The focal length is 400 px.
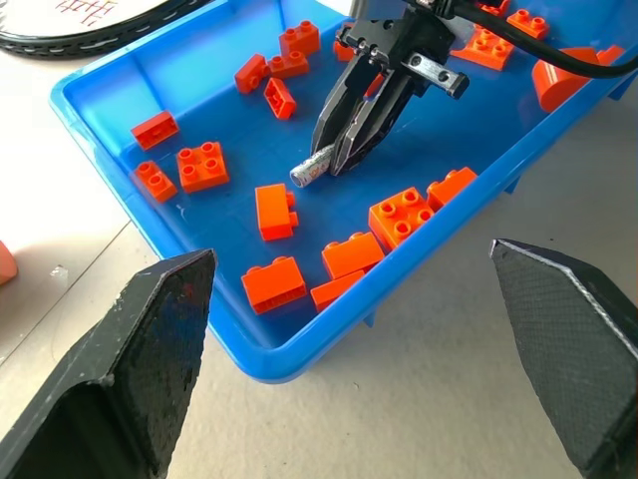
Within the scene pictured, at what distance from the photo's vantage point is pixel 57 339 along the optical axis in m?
0.214

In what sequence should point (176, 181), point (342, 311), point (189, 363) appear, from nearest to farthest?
point (189, 363), point (342, 311), point (176, 181)

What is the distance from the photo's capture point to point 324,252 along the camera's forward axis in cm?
20.5

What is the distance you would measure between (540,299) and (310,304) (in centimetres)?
13.8

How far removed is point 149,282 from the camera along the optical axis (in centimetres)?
7.2

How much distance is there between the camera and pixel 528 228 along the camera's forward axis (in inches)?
8.50

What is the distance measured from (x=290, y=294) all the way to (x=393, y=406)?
7.2 centimetres

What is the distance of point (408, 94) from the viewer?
0.219m

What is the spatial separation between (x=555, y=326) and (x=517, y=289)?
0.016 metres

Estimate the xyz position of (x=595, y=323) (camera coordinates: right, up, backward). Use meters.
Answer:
(0.045, -0.013, -0.063)

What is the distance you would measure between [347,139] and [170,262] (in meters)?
0.165

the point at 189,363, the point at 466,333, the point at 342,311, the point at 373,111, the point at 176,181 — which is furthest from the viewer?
the point at 176,181

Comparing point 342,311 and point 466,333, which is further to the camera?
point 466,333

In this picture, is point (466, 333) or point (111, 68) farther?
point (111, 68)

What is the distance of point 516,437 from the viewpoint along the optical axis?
0.171 m

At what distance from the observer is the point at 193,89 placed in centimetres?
27.8

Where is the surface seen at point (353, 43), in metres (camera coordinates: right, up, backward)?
(0.019, 0.112, -0.219)

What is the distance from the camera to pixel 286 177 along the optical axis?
0.822ft

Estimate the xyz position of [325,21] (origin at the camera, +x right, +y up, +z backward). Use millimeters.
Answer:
(5, 173, -305)

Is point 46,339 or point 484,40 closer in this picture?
point 46,339

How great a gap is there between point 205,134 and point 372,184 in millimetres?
124

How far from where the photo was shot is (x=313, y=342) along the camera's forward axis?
0.490 ft

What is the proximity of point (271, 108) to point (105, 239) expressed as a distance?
0.464ft
